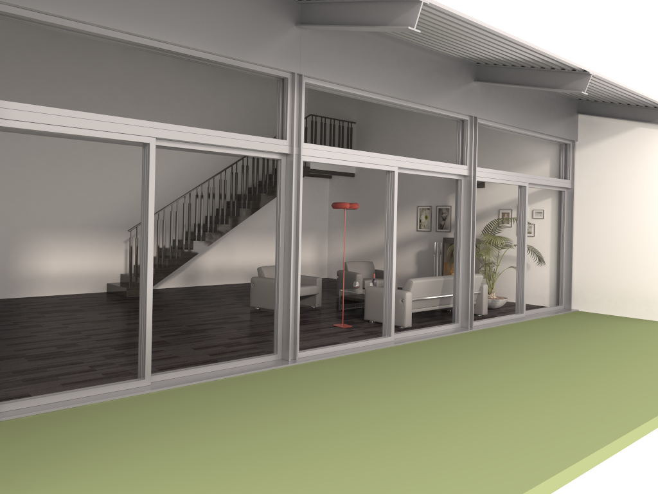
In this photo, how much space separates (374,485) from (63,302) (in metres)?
8.31

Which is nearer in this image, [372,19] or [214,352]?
[372,19]

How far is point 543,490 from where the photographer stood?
3354 millimetres

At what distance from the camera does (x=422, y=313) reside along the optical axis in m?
9.60

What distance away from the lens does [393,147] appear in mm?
13709

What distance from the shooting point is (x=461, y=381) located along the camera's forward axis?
5.47m

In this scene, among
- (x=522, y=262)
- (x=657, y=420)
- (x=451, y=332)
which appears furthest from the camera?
(x=522, y=262)

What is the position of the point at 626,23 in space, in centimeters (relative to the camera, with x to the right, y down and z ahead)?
(510, -345, 977)

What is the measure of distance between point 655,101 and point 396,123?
6053 mm

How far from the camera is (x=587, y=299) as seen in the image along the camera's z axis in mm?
10192

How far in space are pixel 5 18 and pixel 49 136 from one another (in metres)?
7.97

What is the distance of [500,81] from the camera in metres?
7.93

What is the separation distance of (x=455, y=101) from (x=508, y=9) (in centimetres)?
481

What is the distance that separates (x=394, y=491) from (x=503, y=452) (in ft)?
3.22

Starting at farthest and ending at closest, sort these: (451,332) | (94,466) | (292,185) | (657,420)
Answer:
(451,332)
(292,185)
(657,420)
(94,466)

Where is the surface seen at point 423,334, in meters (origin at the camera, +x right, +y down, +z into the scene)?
(1.27, 1.47, 7.65)

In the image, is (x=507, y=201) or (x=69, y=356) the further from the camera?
(x=507, y=201)

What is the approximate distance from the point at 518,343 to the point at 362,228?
745 cm

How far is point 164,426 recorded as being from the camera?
4.13m

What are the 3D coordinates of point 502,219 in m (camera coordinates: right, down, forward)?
(3.20, -0.11, 10.48)

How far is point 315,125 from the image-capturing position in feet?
45.3

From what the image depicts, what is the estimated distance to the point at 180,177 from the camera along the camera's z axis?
1253cm

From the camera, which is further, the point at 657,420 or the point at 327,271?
the point at 327,271
